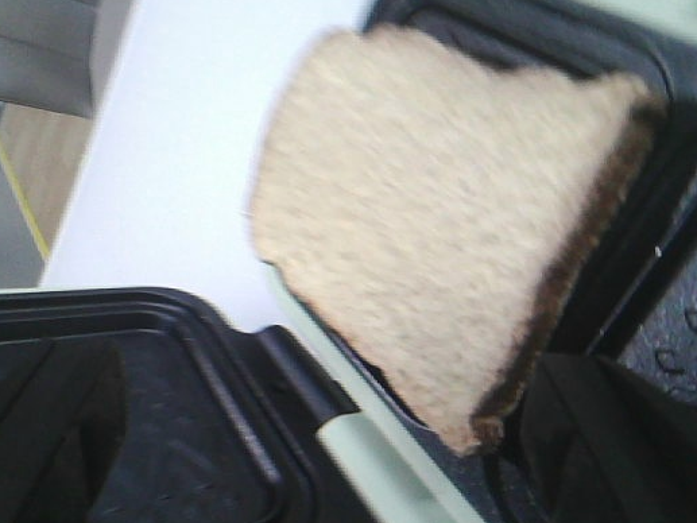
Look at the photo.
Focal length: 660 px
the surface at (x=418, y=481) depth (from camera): 21 cm
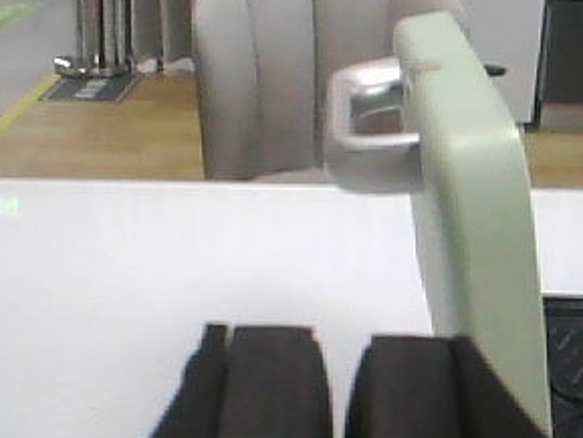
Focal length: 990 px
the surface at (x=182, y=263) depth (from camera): 78 cm
